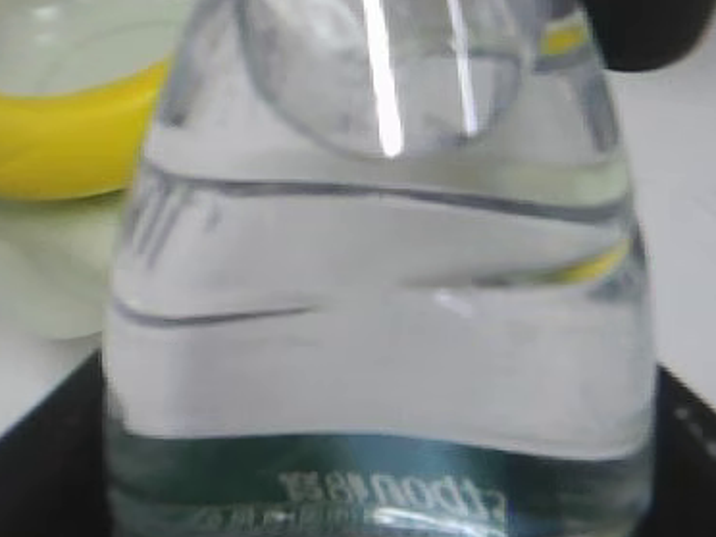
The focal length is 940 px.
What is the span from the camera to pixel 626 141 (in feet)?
1.14

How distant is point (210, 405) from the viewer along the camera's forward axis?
0.293ft

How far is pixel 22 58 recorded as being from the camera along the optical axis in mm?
355

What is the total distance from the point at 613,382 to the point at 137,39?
30.6 centimetres

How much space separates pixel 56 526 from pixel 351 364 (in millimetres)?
30

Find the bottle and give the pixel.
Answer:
(378, 212)

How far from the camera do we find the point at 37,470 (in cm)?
8.9

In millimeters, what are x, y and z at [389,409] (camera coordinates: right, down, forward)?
(3, 13, 88)

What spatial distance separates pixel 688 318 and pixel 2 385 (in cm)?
21.8

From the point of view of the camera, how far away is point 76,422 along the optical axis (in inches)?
3.86

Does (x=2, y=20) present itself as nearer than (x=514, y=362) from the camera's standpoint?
No

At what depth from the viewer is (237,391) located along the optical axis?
0.291 ft

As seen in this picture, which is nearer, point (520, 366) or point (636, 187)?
point (520, 366)

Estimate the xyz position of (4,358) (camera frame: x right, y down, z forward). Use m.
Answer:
(-0.110, 0.028, 0.301)

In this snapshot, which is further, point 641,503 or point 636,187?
point 636,187

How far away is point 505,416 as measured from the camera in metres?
0.09

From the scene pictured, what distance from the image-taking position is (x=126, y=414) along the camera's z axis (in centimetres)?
9.5

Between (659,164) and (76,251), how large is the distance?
207 mm
